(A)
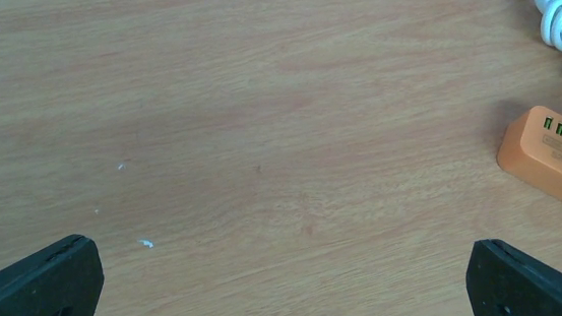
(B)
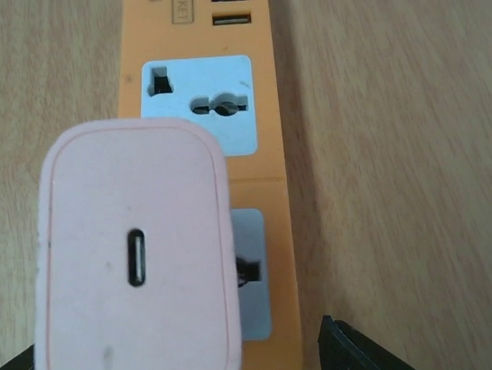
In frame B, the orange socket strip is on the left.
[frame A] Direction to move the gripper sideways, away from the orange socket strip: left.
